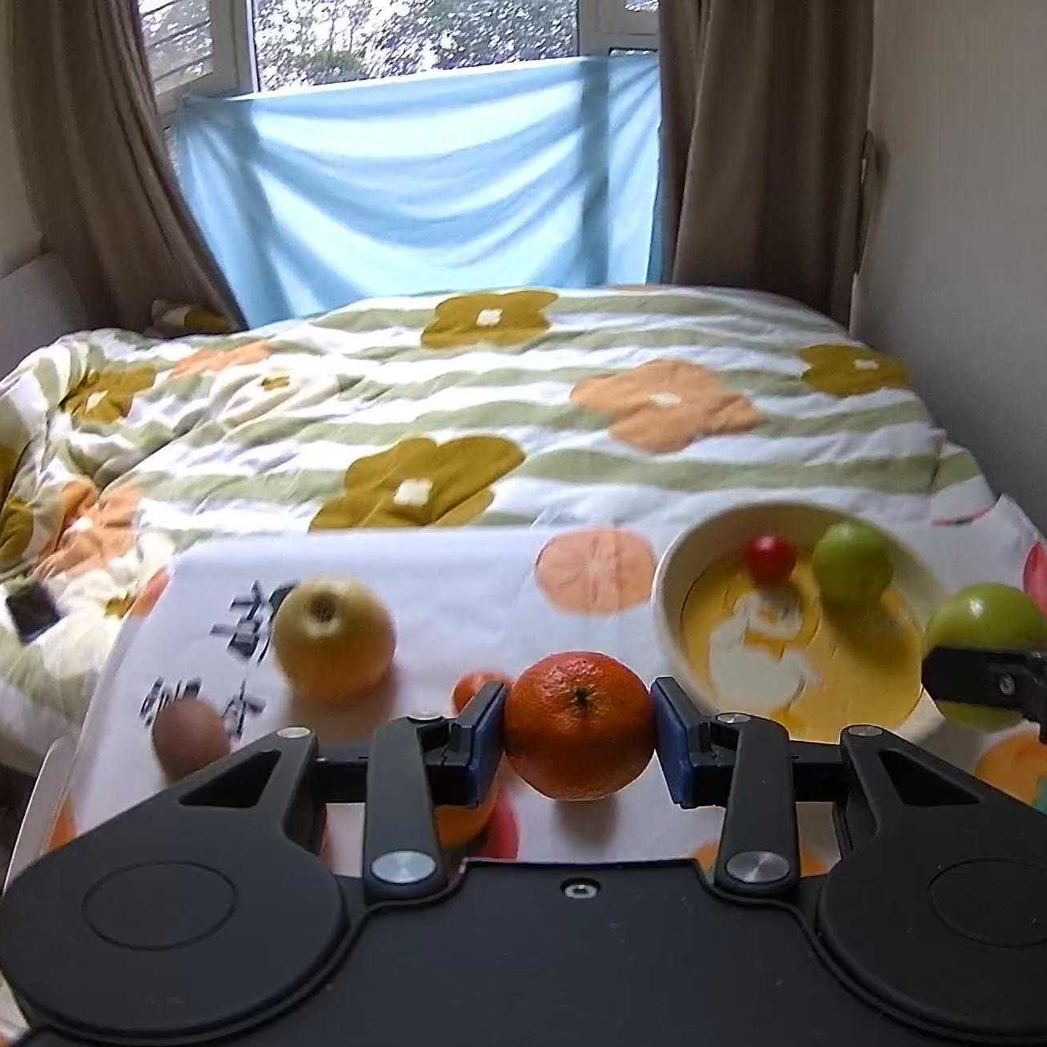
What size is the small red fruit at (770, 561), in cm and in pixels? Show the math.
Real size ≈ 3.4 cm
Edges: (770, 533), (770, 585)
Size in pixels = 585 - 533 = 52 px
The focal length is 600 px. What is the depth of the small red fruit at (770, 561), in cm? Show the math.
Distance from the camera = focal length × real size / size in pixels = 600 × 3.4 / 52 = 39.2 cm
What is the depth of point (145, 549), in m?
0.72
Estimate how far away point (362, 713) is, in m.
0.33
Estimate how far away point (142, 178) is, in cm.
101.3
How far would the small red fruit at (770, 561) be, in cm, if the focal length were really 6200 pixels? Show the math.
Distance from the camera = focal length × real size / size in pixels = 6200 × 3.4 / 52 = 405.4 cm
